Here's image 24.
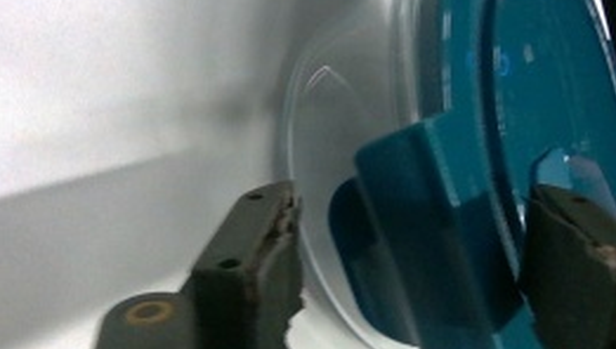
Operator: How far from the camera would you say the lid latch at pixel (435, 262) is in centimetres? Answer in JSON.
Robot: {"value_cm": 8.4}
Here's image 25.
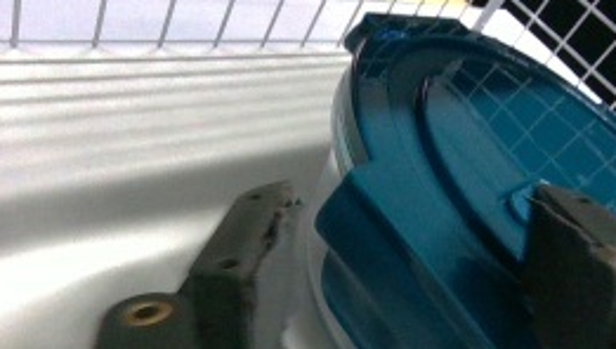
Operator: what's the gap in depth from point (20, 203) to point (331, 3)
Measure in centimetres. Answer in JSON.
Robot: {"value_cm": 18.5}
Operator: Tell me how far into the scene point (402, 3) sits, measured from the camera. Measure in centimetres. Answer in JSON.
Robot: {"value_cm": 40.7}
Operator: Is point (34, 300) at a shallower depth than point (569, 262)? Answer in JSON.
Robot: {"value": false}
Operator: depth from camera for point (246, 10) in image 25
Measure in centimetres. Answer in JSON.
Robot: {"value_cm": 27.9}
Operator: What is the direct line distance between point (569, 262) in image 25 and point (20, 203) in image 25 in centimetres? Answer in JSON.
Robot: {"value_cm": 13.9}
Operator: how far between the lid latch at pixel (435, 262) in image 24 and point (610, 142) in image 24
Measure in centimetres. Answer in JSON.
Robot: {"value_cm": 11.3}
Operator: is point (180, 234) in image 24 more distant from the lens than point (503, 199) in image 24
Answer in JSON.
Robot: {"value": true}
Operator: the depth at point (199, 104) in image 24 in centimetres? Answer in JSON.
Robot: {"value_cm": 13.6}
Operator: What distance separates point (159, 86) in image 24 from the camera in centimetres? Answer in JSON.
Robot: {"value_cm": 12.9}
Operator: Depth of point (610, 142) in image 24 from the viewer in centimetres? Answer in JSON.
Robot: {"value_cm": 16.1}
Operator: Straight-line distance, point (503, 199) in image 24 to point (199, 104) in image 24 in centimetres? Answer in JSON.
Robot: {"value_cm": 8.2}
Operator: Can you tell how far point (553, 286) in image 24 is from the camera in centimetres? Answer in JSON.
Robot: {"value_cm": 7.8}
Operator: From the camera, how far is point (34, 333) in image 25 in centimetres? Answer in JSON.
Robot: {"value_cm": 12.6}
